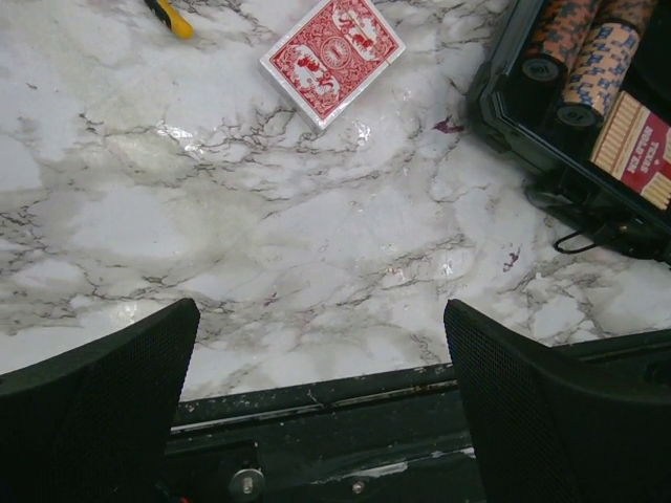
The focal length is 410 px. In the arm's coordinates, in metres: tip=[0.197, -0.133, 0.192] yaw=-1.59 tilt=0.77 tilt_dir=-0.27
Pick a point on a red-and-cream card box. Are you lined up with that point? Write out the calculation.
Red-and-cream card box: at (343, 44)
Where the gripper would land, going straight down: (277, 251)
Gap right in the picture ≈ 0.048 m
Gap up in the picture ≈ 0.151 m
Picture right, in the arm's axes = (cos(yaw), sin(yaw)) = (cos(-1.59), sin(-1.59)) = (-0.019, -1.000)
Picture up, in the arm's axes = (-sin(yaw), cos(yaw)) = (1.000, -0.019)
Move = gap right * picture right + gap up * picture up = 0.048 * (-0.019, -1.000) + 0.151 * (1.000, -0.019) = (0.150, -0.051) m
Goal = tip + move = (0.197, -0.133) + (0.150, -0.051) = (0.347, -0.184) m
Distance to move = sqrt(0.150^2 + (-0.051)^2) = 0.158 m
Lined up (within 0.02 m)? 0.158 >= 0.02, so no
